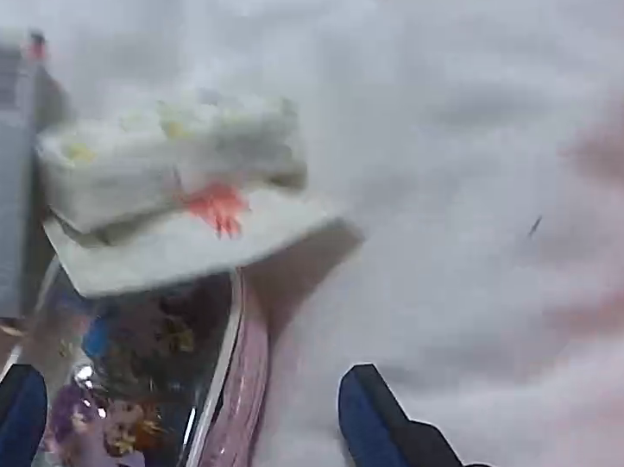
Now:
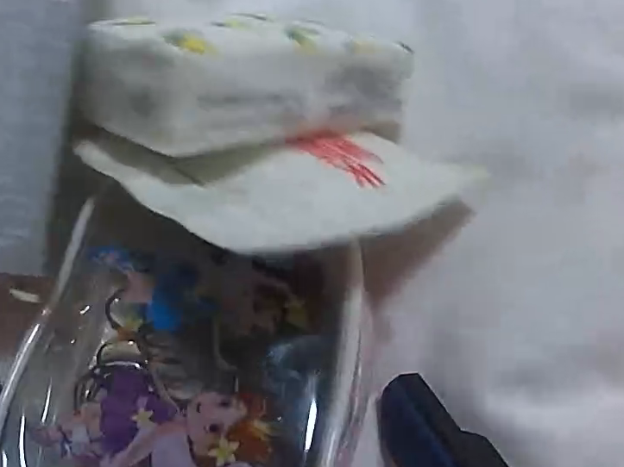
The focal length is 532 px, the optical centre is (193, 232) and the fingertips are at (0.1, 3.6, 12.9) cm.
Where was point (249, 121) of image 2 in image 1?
[134, 199]
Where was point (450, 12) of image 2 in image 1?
[355, 51]
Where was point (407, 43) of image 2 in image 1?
[293, 99]
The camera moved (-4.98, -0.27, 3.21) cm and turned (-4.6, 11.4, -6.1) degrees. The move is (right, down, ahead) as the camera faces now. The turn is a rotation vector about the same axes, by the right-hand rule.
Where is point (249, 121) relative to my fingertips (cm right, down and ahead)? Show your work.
Match in image 1: (134, 199)
Lens distortion: small
Without the rotation = (134, 199) rotated by (4.6, -11.4, 6.1) degrees = (29, 141)
Parallax in x = 29 − 249 = -220 px
Pixels from centre = 29 − 193 = -164 px
Depth = (focal length × move right − pixels from centre × move ahead) / parallax = (532 × (-4.98) − (-164) × 3.21) / (-220) = (-2649.36 − (-526.44)) / (-220) = -2122.92 / (-220) = 9.6 cm
Right of the camera = (x − centre x) × depth / focal length = (249 − 193) × 9.6 / 532 = 1.0 cm
Down from the camera = (y − centre y) × depth / focal length = (121 − 232) × 9.6 / 532 = -2.0 cm
Offset = (right, down, depth) − fingertips = (1.0, -2.0, 9.6) − (0.1, 3.6, 12.9) = (0.9, -5.6, -3.3) cm
Between the fingers? no
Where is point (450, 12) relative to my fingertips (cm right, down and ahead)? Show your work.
Match in image 1: (355, 51)
Lens distortion: too large to triangulate
Estimated depth ≈ 13.6 cm
Right of the camera ≈ 7.7 cm
Down from the camera ≈ -6.6 cm
Offset = (right, down, depth) − fingertips = (7.7, -6.6, 13.6) − (0.1, 3.6, 12.9) = (7.6, -10.2, 0.7) cm
Between the fingers? no
